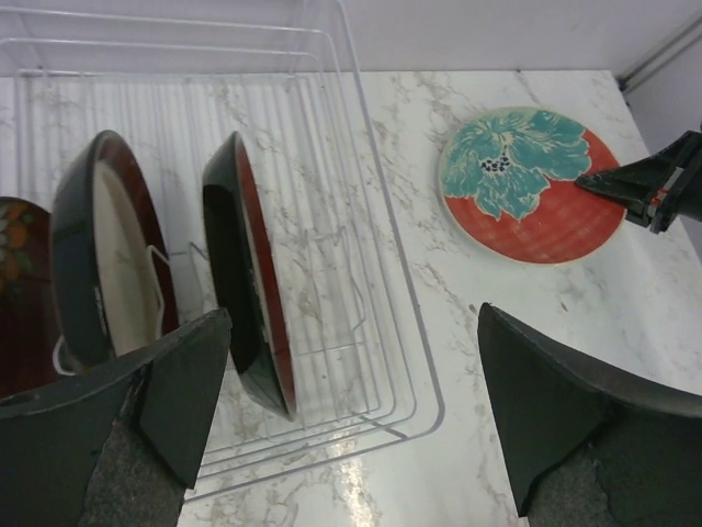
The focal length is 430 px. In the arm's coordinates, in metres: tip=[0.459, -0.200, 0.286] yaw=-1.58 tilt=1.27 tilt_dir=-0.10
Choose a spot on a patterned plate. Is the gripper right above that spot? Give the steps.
Patterned plate: pixel (510, 165)
Where the gripper would land: (271, 390)
Offset right in the picture ≈ 0.269 m
Offset up in the picture ≈ 0.268 m
Picture right, in the arm's axes = (cos(yaw), sin(yaw)) = (cos(-1.58), sin(-1.58)) = (-0.009, -1.000)
Picture up, in the arm's axes = (-sin(yaw), cos(yaw)) = (1.000, -0.009)
Move = offset right × picture right + offset up × picture up = 0.269 × (-0.009, -1.000) + 0.268 × (1.000, -0.009) = (0.266, -0.271) m
Goal = tip + move = (0.459, -0.200) + (0.266, -0.271) = (0.725, -0.471) m
Length of the move = √(0.266² + (-0.271)²) = 0.380 m
Lined up (within 0.02 m)? 0.380 ≥ 0.02, so no
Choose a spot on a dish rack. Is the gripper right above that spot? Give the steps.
Dish rack: pixel (267, 70)
Where the gripper would land: (271, 390)
Offset right in the picture ≈ -0.031 m
Offset up in the picture ≈ 0.347 m
Picture right, in the arm's axes = (cos(yaw), sin(yaw)) = (cos(-1.58), sin(-1.58)) = (-0.009, -1.000)
Picture up, in the arm's axes = (-sin(yaw), cos(yaw)) = (1.000, -0.009)
Move = offset right × picture right + offset up × picture up = -0.031 × (-0.009, -1.000) + 0.347 × (1.000, -0.009) = (0.347, 0.028) m
Goal = tip + move = (0.459, -0.200) + (0.347, 0.028) = (0.806, -0.172) m
Length of the move = √(0.347² + 0.028²) = 0.348 m
Lined up (within 0.02 m)? 0.348 ≥ 0.02, so no
